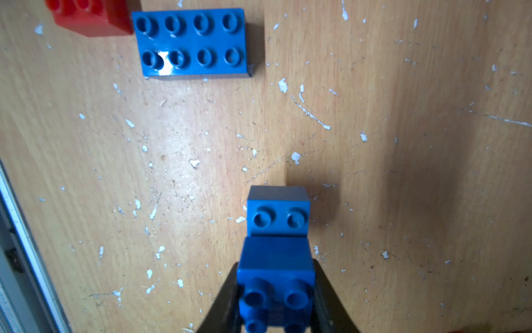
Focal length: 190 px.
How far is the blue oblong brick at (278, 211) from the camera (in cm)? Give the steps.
True size ≈ 3.1 cm
Endpoints: (247, 211), (309, 211)
Size in the image = 309 − 247 = 62 px
Distance from the camera = focal length × true size / size in the image = 190 × 3.1 / 62 = 9.5 cm
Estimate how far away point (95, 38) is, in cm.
12.5
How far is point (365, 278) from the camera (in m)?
0.172
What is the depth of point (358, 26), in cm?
12.0
